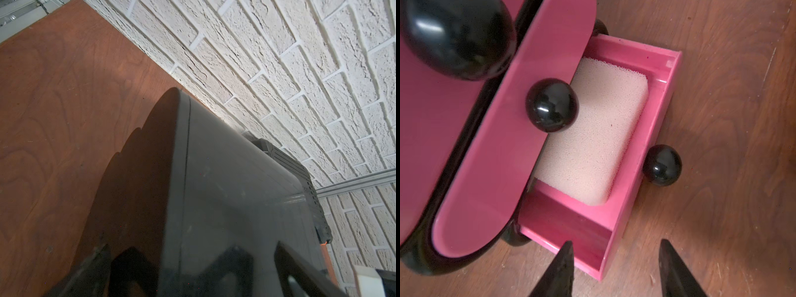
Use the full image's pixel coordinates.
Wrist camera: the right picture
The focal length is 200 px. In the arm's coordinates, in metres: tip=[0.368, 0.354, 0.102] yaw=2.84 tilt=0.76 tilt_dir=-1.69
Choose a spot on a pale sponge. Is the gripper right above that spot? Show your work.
Pale sponge: pixel (598, 138)
Spot straight below the gripper: (635, 228)
Offset right in the image ≈ -0.026 m
Offset up in the image ≈ 0.069 m
Image right, in the arm's axes = (cos(yaw), sin(yaw)) = (cos(2.84), sin(2.84)) = (-0.955, 0.297)
Image up, in the arm's axes = (-sin(yaw), cos(yaw)) = (-0.297, -0.955)
Move = offset right × image right + offset up × image up = -0.026 × (-0.955, 0.297) + 0.069 × (-0.297, -0.955) = (0.004, -0.074) m
New position = tip + move = (0.368, 0.354) + (0.004, -0.074) = (0.372, 0.280) m
Distance to move = √(0.004² + (-0.074)²) = 0.074 m
Lined up (within 0.02 m)? 0.074 ≥ 0.02, so no
